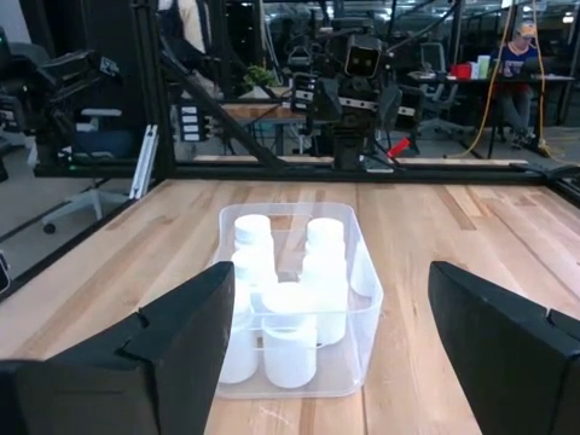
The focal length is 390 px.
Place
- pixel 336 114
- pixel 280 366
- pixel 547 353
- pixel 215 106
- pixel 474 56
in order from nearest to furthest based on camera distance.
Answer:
1. pixel 547 353
2. pixel 280 366
3. pixel 336 114
4. pixel 215 106
5. pixel 474 56

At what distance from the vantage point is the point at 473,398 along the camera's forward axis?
0.276ft

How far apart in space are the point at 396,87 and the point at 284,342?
40.4cm

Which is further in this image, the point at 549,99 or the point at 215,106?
the point at 549,99

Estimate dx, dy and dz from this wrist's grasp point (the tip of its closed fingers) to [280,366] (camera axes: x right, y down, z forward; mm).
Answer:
(-21, 84, 161)

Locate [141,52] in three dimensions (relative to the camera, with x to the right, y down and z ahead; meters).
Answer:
(-0.251, -0.281, 0.675)

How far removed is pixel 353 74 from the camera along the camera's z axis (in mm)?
536

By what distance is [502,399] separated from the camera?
0.243 feet

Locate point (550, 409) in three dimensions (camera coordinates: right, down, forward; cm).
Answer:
(4.2, 3.1, 6.2)

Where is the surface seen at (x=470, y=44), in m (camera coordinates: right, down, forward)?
(1.548, -1.485, 3.287)

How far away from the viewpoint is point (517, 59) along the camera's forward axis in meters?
3.081

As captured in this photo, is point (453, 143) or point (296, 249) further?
point (453, 143)

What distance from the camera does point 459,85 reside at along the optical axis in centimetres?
334.3

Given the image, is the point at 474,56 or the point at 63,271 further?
the point at 474,56

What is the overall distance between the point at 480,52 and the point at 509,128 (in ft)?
2.334

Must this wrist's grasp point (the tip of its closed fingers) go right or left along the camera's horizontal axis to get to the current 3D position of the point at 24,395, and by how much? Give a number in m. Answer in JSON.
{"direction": "left", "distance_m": 0.039}

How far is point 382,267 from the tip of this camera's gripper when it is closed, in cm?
35.3

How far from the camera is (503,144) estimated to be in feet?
11.428

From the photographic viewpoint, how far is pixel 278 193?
2.251ft

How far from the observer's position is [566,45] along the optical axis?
319.7 cm

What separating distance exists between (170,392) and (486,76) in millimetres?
3671

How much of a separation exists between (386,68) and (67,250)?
0.484m

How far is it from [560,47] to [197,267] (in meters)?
3.933

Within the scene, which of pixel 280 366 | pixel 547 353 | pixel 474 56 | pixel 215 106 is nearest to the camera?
pixel 547 353

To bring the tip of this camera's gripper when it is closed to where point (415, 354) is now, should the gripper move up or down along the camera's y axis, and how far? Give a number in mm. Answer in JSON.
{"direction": "down", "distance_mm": 94}

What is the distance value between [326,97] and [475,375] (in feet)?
1.586

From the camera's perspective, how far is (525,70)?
3.108 meters
